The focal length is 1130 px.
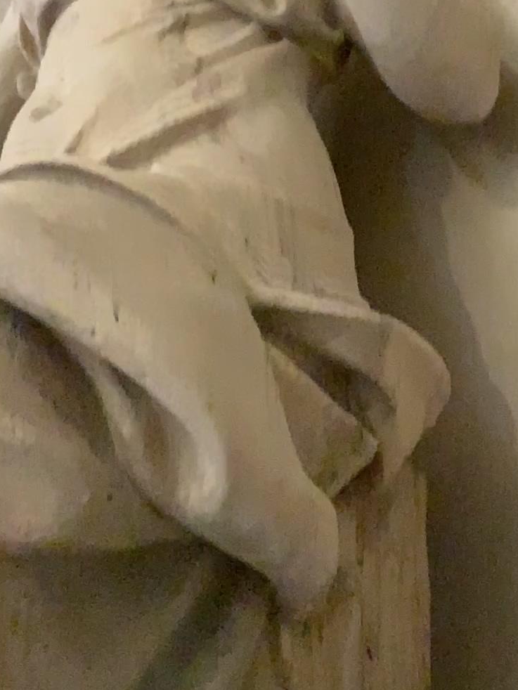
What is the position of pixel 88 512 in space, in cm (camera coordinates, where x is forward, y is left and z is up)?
(113, 17, -16)

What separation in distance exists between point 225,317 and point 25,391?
283 mm

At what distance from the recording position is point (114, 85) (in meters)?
1.81

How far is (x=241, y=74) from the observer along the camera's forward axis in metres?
1.85

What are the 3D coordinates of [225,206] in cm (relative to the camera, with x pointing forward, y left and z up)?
(153, 5, 19)

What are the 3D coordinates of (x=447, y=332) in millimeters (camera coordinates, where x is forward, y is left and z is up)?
(2108, -354, 23)

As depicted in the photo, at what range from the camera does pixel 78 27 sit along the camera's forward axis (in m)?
1.96

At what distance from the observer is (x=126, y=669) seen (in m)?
1.21

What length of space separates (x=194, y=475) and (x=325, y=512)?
0.22 m

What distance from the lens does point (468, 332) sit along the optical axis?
2.06 m

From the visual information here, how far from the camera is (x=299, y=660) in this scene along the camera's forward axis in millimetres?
1443

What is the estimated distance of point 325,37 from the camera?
2101mm

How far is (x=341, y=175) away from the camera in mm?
2455

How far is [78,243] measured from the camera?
48.7 inches
